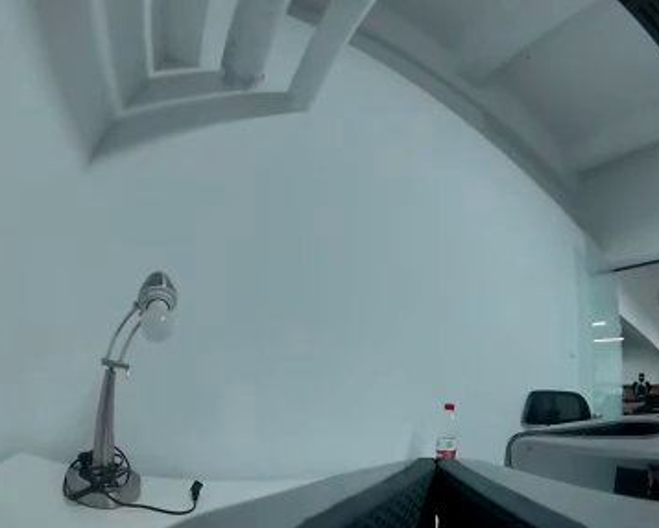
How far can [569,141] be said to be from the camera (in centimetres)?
200.2

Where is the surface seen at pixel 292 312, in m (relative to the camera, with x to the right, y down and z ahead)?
(-0.101, 0.128, 0.771)

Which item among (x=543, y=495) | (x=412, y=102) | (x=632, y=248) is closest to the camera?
(x=543, y=495)

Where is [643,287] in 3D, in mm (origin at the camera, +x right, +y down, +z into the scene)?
(3997, 72, 2144)

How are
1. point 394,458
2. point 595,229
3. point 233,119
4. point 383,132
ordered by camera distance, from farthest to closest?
point 595,229, point 383,132, point 233,119, point 394,458

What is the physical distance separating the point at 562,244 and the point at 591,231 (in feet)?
3.530

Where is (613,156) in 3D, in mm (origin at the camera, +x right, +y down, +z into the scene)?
(2640, -1297, 1826)

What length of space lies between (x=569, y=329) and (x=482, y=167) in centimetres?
111.6

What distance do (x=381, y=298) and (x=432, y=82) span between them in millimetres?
1489

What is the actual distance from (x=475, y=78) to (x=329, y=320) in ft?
6.945

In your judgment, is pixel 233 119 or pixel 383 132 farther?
pixel 383 132

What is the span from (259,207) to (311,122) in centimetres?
37.1

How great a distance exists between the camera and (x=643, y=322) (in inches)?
80.72

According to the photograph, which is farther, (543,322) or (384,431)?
(543,322)

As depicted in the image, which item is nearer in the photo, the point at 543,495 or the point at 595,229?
the point at 543,495

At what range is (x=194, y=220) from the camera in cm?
76.6

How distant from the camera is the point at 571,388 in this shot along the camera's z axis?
109.7 cm

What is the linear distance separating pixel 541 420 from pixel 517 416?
135 mm

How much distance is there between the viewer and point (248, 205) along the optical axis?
82.3cm

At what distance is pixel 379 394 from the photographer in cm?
76.7

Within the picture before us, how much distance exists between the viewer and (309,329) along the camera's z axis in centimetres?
77.0

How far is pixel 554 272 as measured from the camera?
1296 millimetres

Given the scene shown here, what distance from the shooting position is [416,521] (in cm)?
6.7
